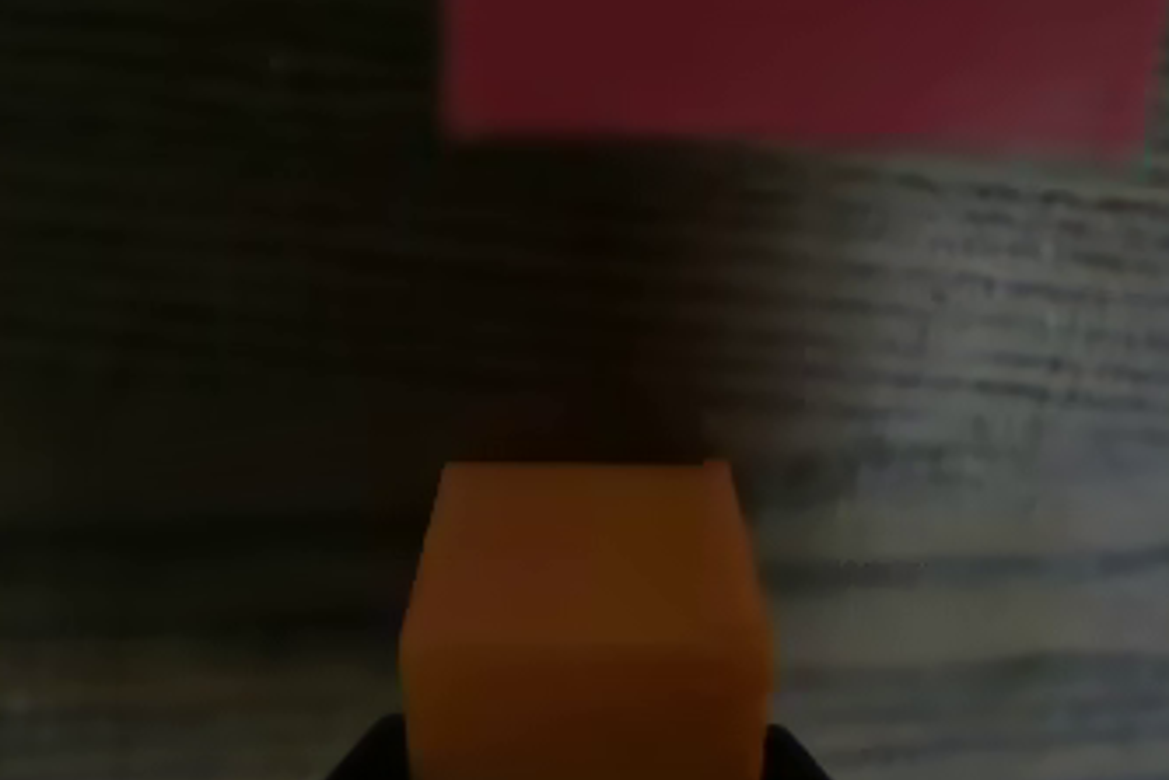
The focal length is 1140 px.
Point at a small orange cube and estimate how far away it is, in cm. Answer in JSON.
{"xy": [586, 627], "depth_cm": 7.9}
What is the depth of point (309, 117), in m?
0.09
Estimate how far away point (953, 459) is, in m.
0.10
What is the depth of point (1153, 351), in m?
0.10
